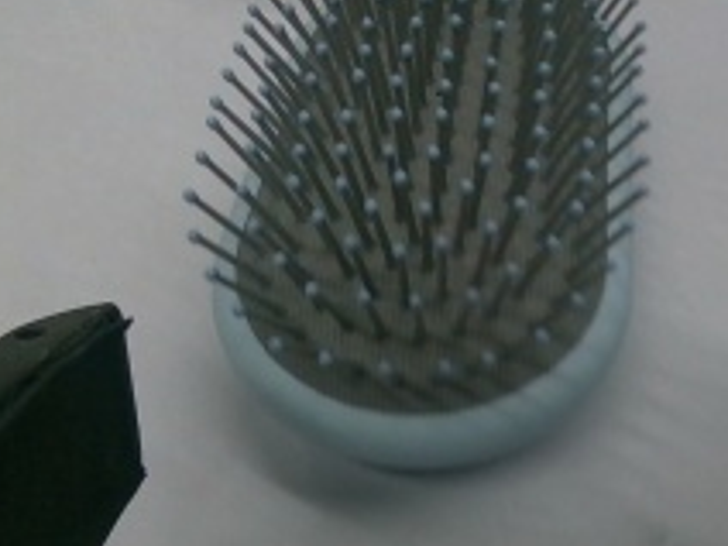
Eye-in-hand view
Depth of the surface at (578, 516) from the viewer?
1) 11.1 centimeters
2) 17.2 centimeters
1) 11.1 centimeters

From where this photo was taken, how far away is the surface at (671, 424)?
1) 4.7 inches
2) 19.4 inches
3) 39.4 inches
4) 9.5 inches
1) 4.7 inches

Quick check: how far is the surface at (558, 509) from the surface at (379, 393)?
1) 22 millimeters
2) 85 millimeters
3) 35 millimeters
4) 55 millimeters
3) 35 millimeters

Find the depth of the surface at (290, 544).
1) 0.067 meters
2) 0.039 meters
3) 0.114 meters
3) 0.114 meters

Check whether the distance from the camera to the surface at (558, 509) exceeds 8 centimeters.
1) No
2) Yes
2) Yes

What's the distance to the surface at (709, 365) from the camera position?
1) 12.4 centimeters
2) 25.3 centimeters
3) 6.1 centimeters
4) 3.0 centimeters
1) 12.4 centimeters

